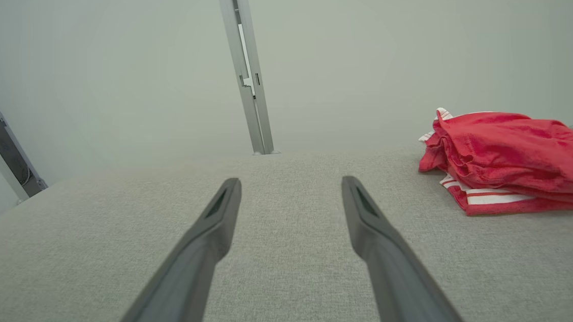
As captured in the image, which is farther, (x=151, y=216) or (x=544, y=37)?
(x=544, y=37)

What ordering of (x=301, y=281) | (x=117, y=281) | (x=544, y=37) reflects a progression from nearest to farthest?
(x=301, y=281) → (x=117, y=281) → (x=544, y=37)

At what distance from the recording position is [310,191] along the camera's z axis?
14.39 inches

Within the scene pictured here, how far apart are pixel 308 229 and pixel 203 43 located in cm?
68.8

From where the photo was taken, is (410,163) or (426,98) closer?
(410,163)

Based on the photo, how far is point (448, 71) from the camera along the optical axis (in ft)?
2.323

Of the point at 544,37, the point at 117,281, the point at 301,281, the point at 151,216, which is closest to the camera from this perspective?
the point at 301,281

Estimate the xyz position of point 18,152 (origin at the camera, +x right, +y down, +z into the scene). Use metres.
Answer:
(-1.154, -0.037, 1.011)

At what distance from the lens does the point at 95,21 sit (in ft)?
2.476

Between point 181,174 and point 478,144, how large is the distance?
1.551 feet

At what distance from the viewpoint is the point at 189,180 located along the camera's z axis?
0.459m

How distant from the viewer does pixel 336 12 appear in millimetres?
679

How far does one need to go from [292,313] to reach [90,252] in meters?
0.284

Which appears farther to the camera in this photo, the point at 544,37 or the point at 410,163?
the point at 544,37

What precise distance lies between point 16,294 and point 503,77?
1.096m

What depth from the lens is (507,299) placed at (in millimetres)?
199

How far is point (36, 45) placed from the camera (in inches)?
31.75

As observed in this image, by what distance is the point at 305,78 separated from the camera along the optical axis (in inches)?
30.07

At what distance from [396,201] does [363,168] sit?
9.8 centimetres

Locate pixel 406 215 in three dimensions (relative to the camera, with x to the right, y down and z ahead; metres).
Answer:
(0.142, 0.065, 0.298)

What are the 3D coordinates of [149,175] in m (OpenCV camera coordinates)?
(-0.284, 0.031, 0.510)

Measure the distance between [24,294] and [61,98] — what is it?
0.895m

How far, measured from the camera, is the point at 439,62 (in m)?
0.700
